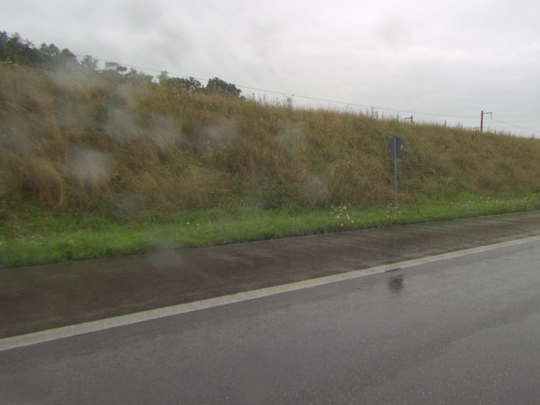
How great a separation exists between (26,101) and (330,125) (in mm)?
12401

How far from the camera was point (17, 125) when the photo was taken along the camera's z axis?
41.6 feet

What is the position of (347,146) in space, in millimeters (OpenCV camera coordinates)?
(3510, -2399, 19916)

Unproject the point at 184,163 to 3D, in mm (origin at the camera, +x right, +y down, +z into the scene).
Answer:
(-2626, -1195, 14313)

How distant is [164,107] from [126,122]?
5.67 feet

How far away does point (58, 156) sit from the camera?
40.6ft

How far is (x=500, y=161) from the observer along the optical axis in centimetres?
2590

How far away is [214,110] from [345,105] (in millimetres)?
8159

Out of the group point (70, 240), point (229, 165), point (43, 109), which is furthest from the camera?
point (229, 165)

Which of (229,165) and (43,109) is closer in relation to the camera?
(43,109)

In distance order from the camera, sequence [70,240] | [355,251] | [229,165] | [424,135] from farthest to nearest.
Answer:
[424,135] > [355,251] > [229,165] > [70,240]

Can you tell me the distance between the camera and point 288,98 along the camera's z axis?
2024cm

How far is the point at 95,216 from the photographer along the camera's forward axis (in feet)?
36.4

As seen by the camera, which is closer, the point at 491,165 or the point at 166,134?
the point at 166,134

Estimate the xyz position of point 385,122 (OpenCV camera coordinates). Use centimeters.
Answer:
(621, -409, 2345)

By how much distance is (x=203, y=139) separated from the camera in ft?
50.2

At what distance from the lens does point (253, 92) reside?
796 inches

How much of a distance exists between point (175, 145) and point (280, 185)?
11.9 feet

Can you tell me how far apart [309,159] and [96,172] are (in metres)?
8.31

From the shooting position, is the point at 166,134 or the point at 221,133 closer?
the point at 166,134

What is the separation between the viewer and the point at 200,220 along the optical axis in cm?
1180

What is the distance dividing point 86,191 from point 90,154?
4.71ft

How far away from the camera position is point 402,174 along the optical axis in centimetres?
1927
